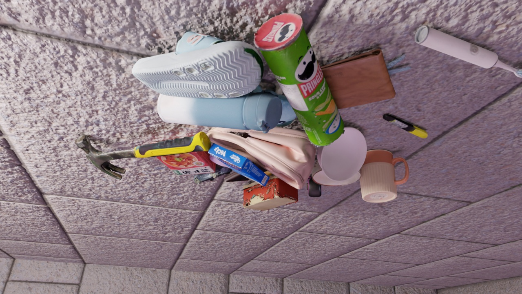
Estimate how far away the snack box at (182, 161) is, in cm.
89.7
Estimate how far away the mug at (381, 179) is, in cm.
88.3
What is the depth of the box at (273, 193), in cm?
104.8
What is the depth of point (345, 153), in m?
0.775
